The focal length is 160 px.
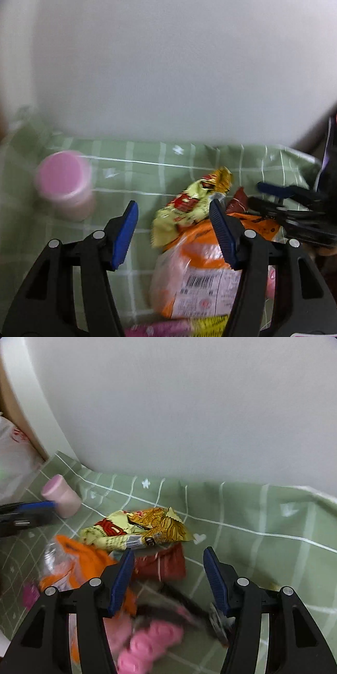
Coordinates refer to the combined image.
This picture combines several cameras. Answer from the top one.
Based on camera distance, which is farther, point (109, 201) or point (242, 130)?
point (242, 130)

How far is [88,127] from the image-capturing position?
0.21 metres

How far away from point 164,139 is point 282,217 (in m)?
0.20

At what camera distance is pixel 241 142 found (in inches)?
10.95

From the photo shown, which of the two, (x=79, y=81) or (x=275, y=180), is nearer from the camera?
(x=79, y=81)

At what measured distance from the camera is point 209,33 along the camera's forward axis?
0.408ft

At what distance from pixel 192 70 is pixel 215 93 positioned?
4.8 centimetres

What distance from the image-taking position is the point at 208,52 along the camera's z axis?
0.474 ft

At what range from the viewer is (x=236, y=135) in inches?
10.33

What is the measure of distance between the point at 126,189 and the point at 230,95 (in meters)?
0.19

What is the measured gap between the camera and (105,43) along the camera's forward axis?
0.12 metres

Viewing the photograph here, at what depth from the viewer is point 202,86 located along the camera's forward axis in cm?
18.5

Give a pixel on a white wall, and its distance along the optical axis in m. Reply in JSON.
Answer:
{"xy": [174, 65], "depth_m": 0.158}

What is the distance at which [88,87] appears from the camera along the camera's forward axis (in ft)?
0.54

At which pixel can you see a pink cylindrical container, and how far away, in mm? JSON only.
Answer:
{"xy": [65, 184], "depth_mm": 121}

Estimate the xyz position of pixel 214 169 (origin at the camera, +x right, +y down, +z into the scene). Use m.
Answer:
(0.081, 0.002, 0.273)

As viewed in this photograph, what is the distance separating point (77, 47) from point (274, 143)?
0.38 metres

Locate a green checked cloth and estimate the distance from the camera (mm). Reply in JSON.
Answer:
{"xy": [133, 165], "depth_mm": 227}

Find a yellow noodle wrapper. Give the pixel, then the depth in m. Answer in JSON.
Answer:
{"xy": [187, 204], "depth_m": 0.189}

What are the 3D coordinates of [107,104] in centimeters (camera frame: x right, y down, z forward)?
(-8.2, -8.4, 18.9)

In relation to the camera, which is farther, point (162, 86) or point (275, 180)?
point (275, 180)
